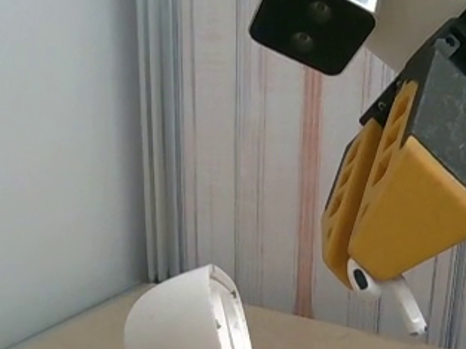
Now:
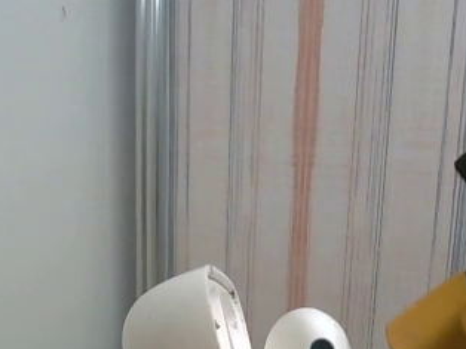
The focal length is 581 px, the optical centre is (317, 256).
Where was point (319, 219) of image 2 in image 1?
[331, 123]
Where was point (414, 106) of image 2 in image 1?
hidden
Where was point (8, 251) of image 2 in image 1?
[13, 160]
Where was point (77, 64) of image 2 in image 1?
out of view
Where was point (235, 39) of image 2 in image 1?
out of view
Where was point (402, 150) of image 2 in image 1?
hidden
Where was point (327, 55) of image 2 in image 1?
out of view
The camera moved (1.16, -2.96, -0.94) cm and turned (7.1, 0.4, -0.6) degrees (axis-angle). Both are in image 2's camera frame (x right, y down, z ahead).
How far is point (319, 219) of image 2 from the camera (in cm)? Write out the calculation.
Match in image 1: (331, 123)
Lens distortion: small
With the camera's turn undone = (331, 123) rotated by (-7.1, -0.4, 0.6) degrees = (328, 197)
Parallax in y = 197 - 219 = -22 px
Pixels from centre = 197 - 256 = -59 px
Depth = (focal length * move down - pixels from centre * move ahead) / parallax = (581 * (-2.96) - (-59) * (-0.94)) / (-22) = (-1719.76 - 55.46) / (-22) = -1775.22 / (-22) = 80.7 cm
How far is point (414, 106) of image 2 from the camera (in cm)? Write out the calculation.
Match in image 1: hidden, so can't triangulate
Depth by eye ≈ 75.1 cm
